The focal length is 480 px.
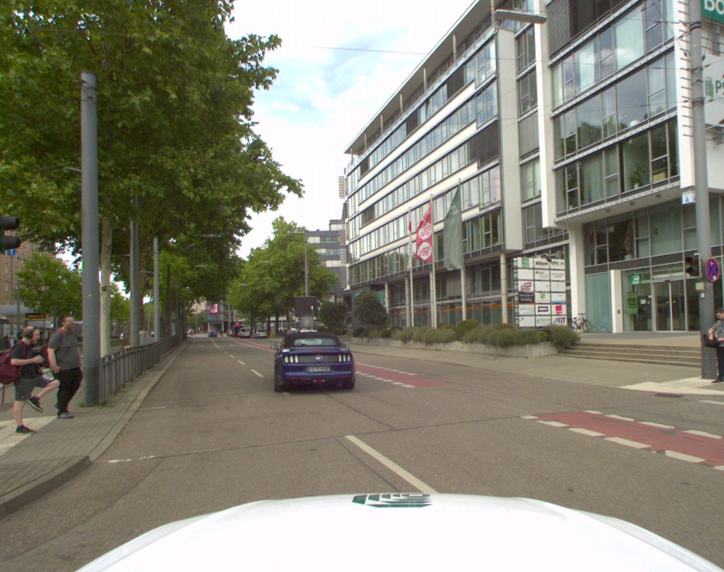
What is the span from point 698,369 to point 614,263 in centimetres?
1531

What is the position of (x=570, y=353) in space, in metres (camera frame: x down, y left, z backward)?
(2.71, -8.44, -18.61)

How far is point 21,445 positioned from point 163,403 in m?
3.49

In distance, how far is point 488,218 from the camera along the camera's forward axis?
37.6m

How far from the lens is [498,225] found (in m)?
35.0

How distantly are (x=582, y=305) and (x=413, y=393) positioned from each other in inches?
862

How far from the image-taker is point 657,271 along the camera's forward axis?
24998 millimetres

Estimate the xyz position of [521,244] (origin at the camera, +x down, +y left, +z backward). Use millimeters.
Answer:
(-2954, -11607, -34125)

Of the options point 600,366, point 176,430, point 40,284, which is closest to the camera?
point 176,430

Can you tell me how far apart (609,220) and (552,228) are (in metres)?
3.14

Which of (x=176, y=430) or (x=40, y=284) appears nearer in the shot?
(x=176, y=430)

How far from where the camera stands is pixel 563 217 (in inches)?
1089

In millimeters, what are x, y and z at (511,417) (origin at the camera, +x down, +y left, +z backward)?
(2043, -2344, -7224)

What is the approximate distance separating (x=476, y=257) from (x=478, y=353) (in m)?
16.4

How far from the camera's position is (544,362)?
55.3ft

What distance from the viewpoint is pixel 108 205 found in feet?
39.3

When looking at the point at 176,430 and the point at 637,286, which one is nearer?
the point at 176,430

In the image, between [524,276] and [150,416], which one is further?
[524,276]

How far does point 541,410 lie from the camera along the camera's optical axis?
802 cm

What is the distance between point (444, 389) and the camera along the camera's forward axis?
37.2ft

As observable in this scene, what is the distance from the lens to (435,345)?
2650 cm

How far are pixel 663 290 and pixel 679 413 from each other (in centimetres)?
2343

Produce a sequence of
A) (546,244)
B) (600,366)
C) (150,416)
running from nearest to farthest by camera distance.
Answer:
(150,416)
(600,366)
(546,244)
